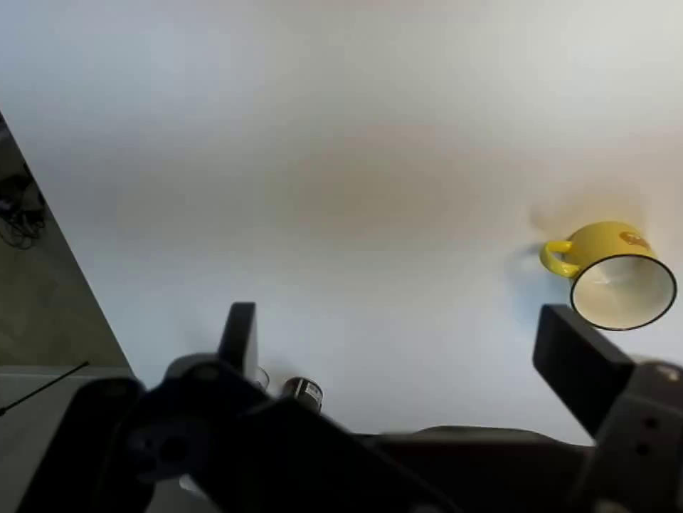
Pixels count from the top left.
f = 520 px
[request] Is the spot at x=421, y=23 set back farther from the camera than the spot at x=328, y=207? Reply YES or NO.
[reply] NO
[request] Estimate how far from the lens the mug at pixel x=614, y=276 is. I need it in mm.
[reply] 617
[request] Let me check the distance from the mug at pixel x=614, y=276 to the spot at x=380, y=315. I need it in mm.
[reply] 285
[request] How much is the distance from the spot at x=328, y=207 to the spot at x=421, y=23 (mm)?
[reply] 233
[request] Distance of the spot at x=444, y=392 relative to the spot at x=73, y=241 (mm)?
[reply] 602
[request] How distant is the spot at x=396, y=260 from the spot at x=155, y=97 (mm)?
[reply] 357
